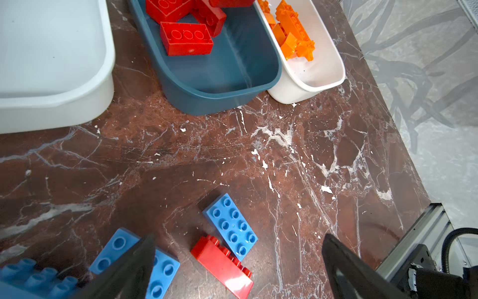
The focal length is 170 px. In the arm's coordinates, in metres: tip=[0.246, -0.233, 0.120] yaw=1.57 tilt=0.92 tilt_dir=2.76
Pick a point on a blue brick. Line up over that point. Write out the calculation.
Blue brick: pixel (231, 226)
Going straight down, the gripper lands at: (193, 231)
Offset right in the image ≈ 0.038 m
Offset up in the image ≈ 0.005 m
Image right, in the arm's axes = (cos(yaw), sin(yaw)) = (cos(1.57), sin(1.57)) = (0.001, 1.000)
Image up, in the arm's axes = (-sin(yaw), cos(yaw)) = (-1.000, 0.001)
Move = offset right × image right + offset up × image up = 0.038 × (0.001, 1.000) + 0.005 × (-1.000, 0.001) = (-0.005, 0.038) m
New position = tip + move = (0.246, -0.233) + (-0.005, 0.038) = (0.241, -0.195) m
Length of the move = √((-0.005)² + 0.038²) = 0.038 m
Lined up already (within 0.02 m)? 0.038 ≥ 0.02, so no
